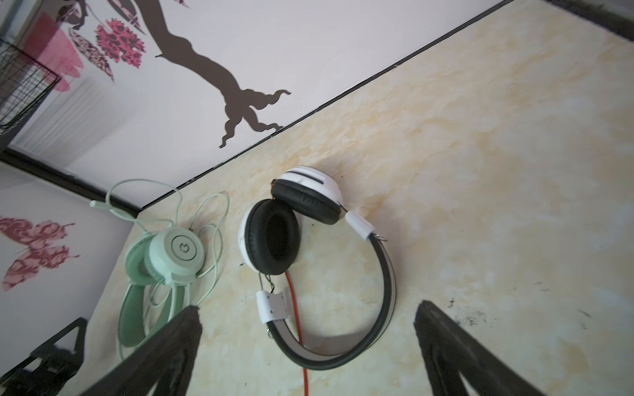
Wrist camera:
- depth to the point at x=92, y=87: 49.8 cm
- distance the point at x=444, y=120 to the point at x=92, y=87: 71.3 cm
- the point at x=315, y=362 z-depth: 22.5 cm
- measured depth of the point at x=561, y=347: 17.3 cm
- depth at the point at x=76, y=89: 49.9 cm
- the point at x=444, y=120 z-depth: 32.2 cm
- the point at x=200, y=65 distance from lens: 47.9 cm
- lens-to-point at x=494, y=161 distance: 26.1 cm
